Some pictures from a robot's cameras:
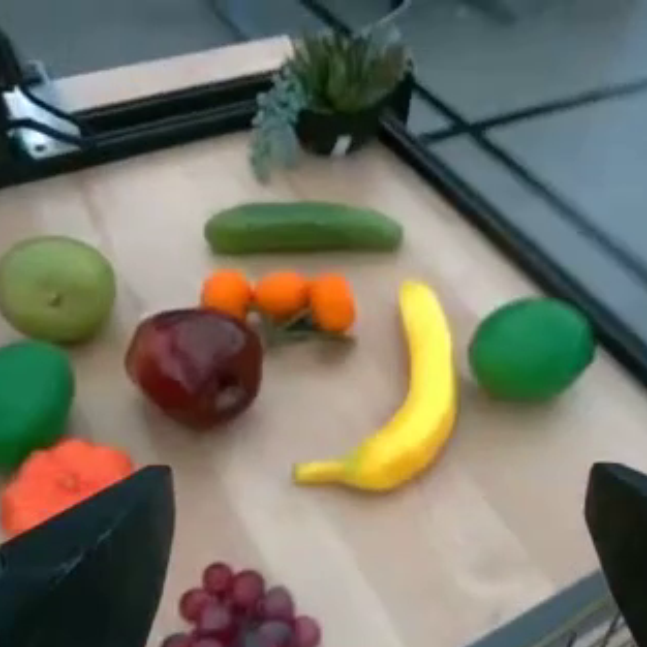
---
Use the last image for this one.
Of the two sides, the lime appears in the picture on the right.
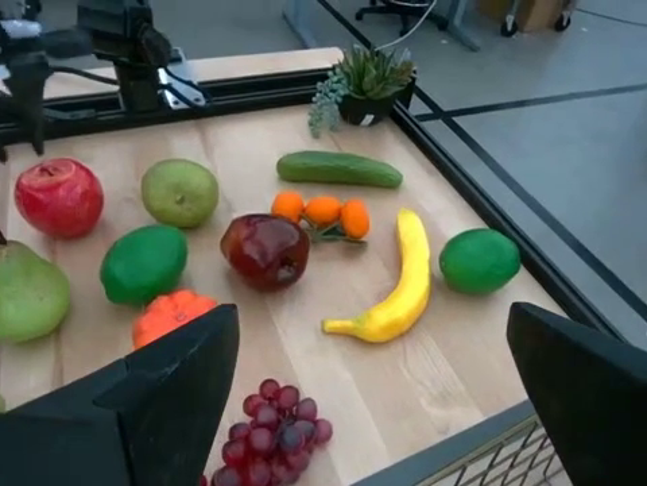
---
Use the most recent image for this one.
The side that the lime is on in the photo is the right.
